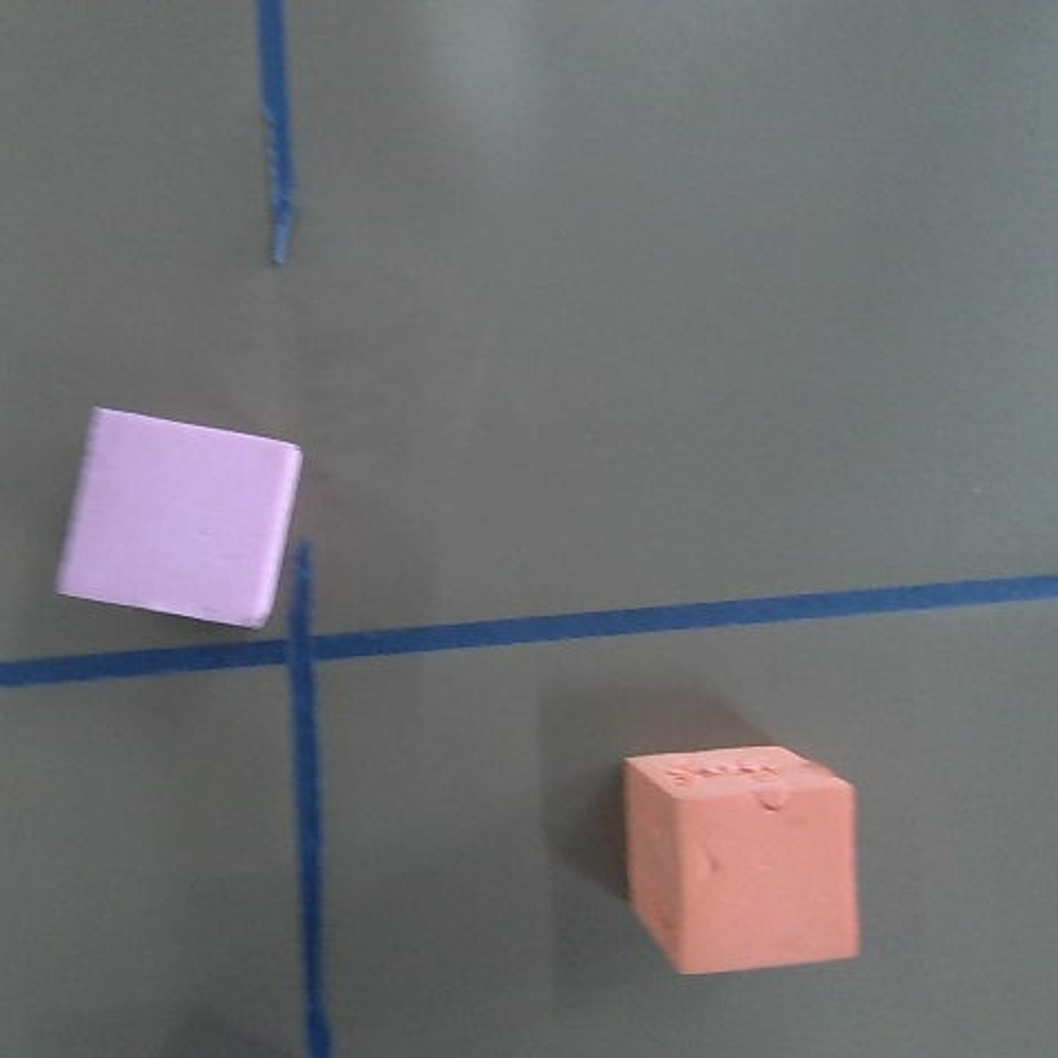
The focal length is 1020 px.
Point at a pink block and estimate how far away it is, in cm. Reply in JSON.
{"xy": [182, 517], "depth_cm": 32.1}
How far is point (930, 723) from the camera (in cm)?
41.0
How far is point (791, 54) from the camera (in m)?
0.398
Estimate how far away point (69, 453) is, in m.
0.375
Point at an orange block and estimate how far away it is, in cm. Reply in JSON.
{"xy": [741, 833], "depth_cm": 34.3}
